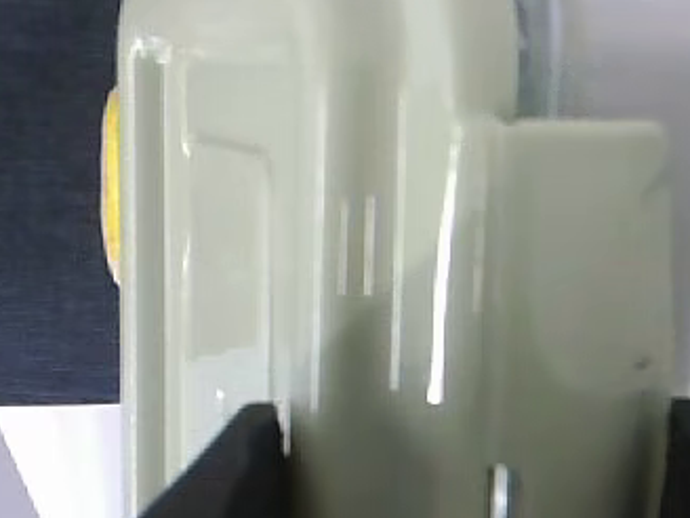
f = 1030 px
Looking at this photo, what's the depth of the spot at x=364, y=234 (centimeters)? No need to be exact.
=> Around 9 cm
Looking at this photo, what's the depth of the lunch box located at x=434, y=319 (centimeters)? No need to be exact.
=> Around 9 cm
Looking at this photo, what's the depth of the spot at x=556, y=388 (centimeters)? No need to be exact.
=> Around 9 cm
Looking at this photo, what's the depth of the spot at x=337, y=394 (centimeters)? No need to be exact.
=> Around 10 cm
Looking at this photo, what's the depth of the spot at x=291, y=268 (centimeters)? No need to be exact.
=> Around 10 cm
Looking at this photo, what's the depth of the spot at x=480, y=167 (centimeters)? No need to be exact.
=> Around 8 cm
